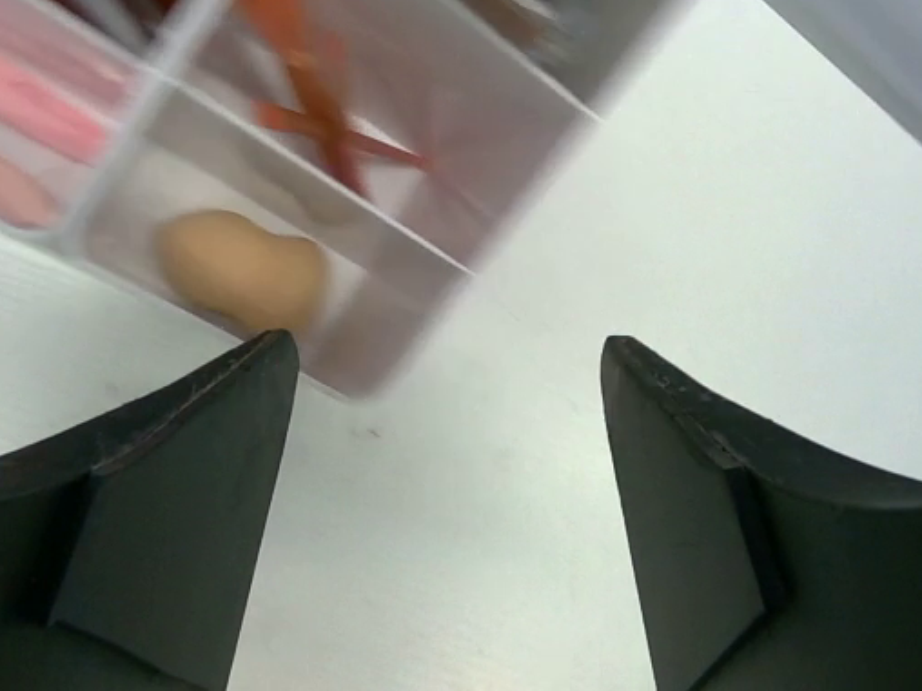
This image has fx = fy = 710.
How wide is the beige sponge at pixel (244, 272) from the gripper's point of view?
It's about 3 cm across.
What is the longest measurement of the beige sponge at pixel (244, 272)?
Probably 6 cm.
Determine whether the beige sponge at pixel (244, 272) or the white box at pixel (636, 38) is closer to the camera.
Should be the white box.
